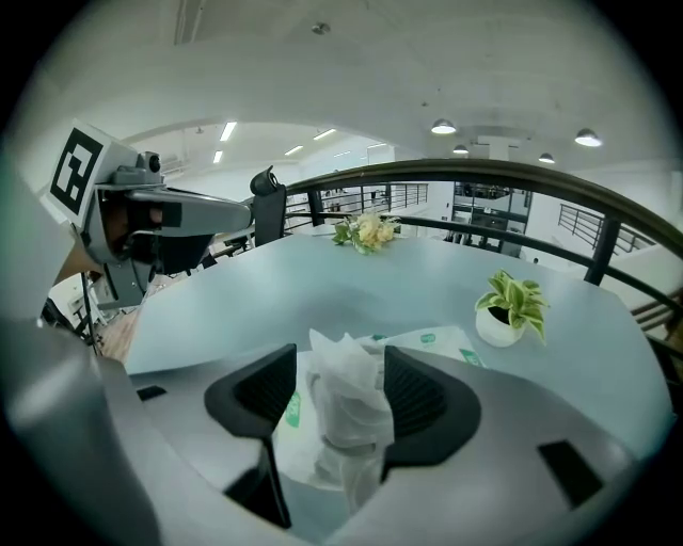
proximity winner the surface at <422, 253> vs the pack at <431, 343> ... the pack at <431, 343>
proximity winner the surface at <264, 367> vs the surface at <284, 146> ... the surface at <264, 367>
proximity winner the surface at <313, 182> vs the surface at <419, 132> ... the surface at <313, 182>
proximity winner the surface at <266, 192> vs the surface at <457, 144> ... the surface at <266, 192>
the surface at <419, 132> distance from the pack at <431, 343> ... 639.9 cm
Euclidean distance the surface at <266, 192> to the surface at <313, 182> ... 38.3 cm
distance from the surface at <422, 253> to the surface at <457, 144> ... 660.2 cm
